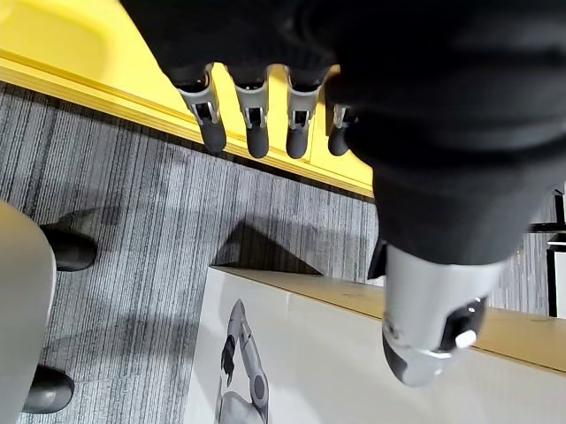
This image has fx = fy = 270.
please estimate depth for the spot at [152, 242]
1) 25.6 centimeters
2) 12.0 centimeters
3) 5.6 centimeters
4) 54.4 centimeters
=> 4
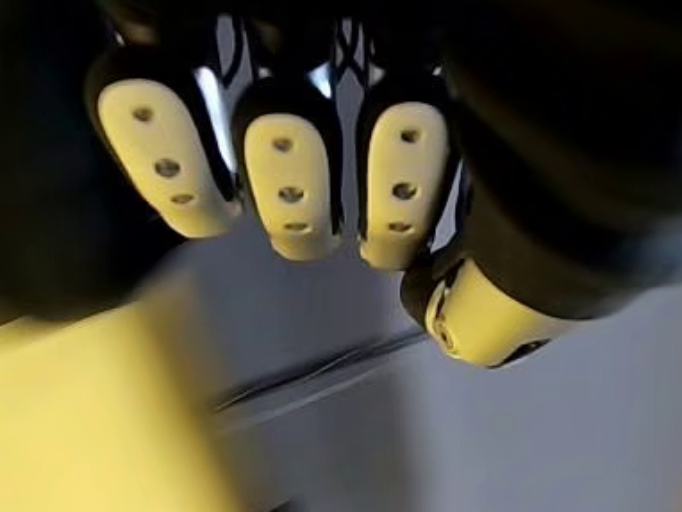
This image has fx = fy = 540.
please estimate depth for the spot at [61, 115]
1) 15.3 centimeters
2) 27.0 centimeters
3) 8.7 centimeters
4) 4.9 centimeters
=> 1
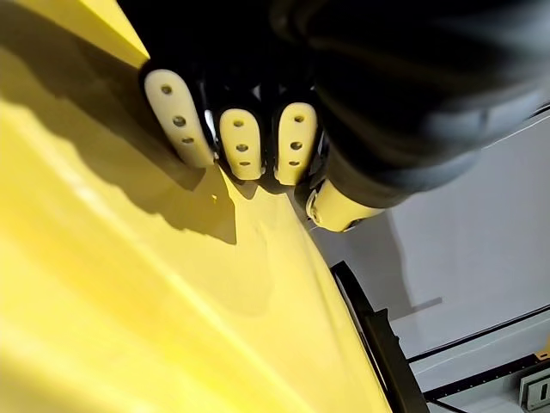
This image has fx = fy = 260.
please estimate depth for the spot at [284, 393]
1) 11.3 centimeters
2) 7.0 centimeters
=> 1
